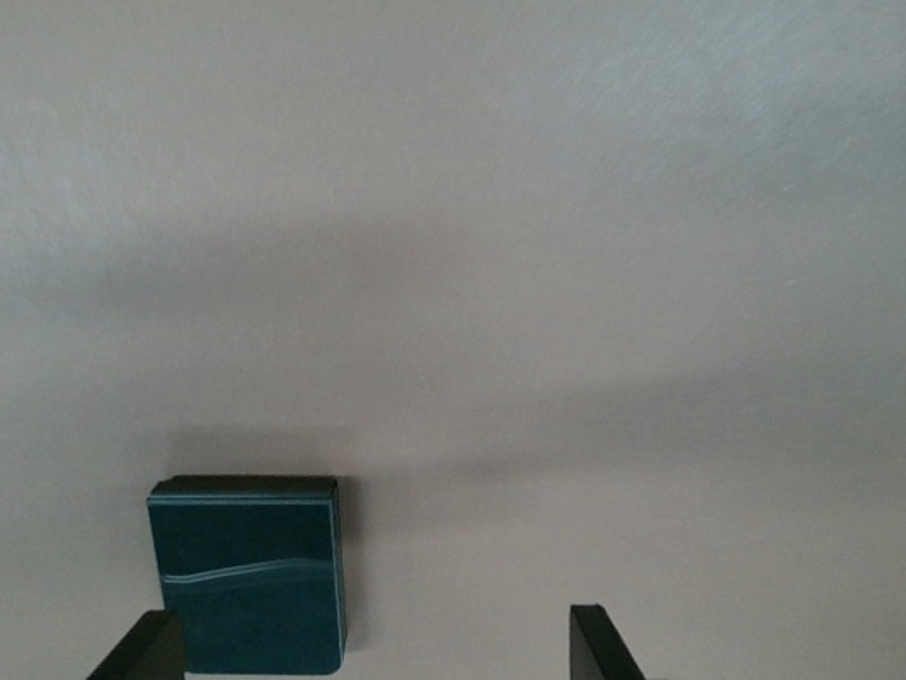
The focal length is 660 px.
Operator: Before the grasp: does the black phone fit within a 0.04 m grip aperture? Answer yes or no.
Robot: no
